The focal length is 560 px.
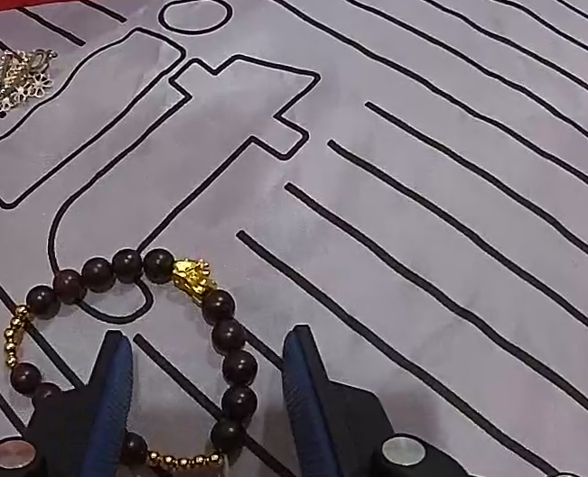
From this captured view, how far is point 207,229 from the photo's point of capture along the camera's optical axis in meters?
0.14

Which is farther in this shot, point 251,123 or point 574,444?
point 251,123

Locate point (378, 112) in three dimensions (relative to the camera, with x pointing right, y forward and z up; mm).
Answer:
(25, 162, 37)

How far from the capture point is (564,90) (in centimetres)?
16.5

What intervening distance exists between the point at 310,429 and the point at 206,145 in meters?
0.09

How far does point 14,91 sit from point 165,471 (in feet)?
0.44

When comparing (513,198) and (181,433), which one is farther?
(513,198)

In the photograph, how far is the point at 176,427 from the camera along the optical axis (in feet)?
0.40

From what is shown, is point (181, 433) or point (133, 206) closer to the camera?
point (181, 433)

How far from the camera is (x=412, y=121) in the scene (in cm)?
16.0

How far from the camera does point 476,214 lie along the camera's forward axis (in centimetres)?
14.5

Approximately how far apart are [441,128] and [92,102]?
108 millimetres

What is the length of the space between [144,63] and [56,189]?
0.173 ft

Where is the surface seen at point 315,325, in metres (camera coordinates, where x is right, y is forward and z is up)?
(0.005, 0.133, -0.021)

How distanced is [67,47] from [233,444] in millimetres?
145

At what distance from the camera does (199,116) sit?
0.16m

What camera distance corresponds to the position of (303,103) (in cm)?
16.4

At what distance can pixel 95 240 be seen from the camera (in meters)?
0.14

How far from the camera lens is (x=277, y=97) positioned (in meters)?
0.17

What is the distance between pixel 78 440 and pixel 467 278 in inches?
3.87

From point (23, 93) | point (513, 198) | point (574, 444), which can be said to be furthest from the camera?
point (23, 93)

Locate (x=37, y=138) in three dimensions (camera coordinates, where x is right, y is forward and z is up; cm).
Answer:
(-8.0, 16.0, 3.1)

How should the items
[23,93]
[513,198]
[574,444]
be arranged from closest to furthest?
1. [574,444]
2. [513,198]
3. [23,93]
